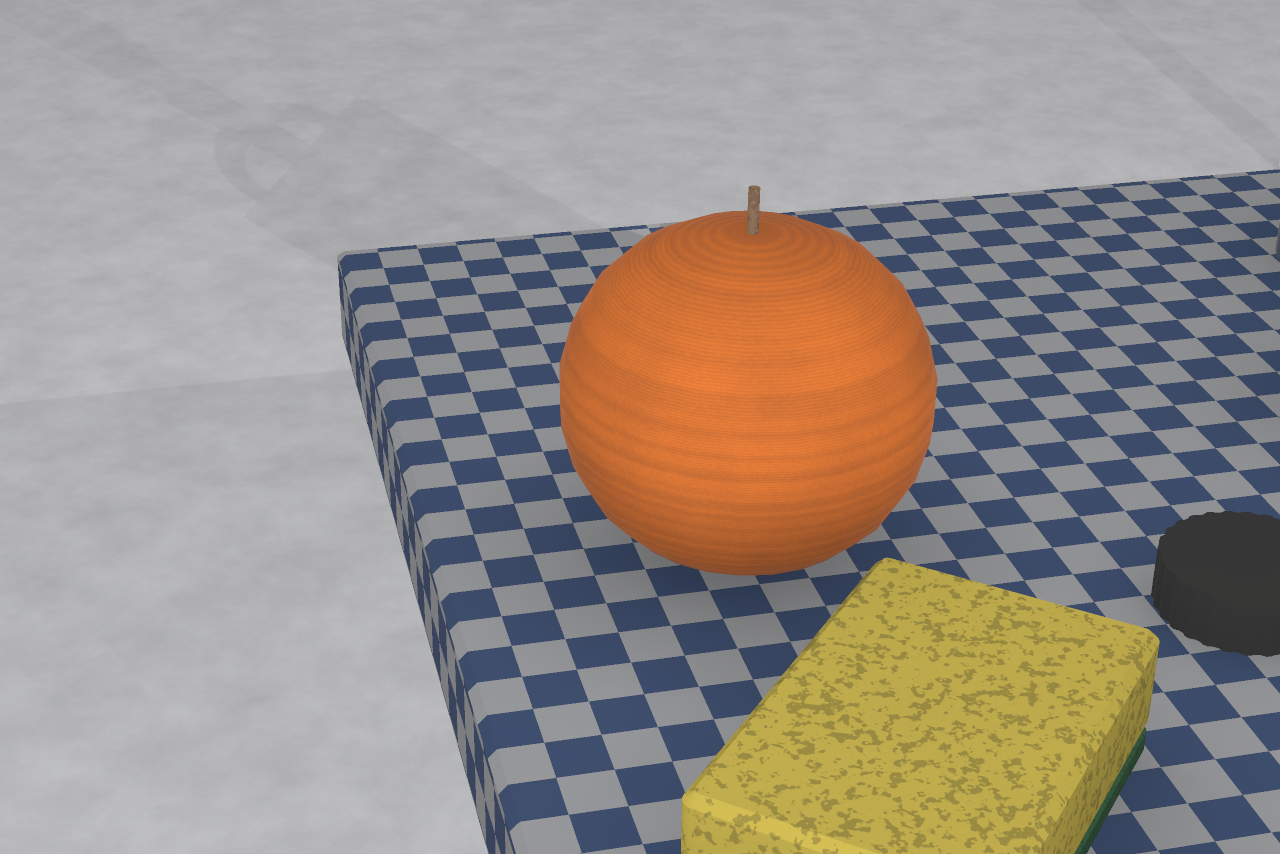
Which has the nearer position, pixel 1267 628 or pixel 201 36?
pixel 1267 628

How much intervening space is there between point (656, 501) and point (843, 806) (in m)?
0.10

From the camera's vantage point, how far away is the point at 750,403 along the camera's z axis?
0.45 metres

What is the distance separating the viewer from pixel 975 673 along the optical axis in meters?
0.41

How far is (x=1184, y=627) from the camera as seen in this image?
0.47 m

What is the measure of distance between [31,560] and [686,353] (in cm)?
150.6

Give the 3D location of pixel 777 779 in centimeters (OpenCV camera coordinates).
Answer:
(2.4, 6.1, 38.3)

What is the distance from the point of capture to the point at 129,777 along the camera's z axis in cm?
160.1

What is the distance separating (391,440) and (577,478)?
5.3 cm

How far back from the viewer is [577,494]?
1.718 feet

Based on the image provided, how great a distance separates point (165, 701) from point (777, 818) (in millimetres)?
1372

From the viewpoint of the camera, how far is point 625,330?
45.9cm

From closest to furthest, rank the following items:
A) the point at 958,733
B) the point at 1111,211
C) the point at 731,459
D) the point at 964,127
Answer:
the point at 958,733 < the point at 731,459 < the point at 1111,211 < the point at 964,127

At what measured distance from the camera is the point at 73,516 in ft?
6.30

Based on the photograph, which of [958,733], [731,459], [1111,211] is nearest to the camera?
[958,733]

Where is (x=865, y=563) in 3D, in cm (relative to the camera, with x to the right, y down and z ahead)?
(5.1, 3.1, 49.8)

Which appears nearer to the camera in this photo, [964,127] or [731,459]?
[731,459]

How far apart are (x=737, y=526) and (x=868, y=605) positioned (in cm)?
3.9

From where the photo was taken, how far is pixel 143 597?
180.9 cm

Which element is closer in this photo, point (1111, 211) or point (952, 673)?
point (952, 673)

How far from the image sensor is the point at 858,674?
0.41m

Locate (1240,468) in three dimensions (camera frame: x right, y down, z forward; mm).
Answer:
(146, 10, 538)

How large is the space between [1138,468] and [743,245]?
132mm
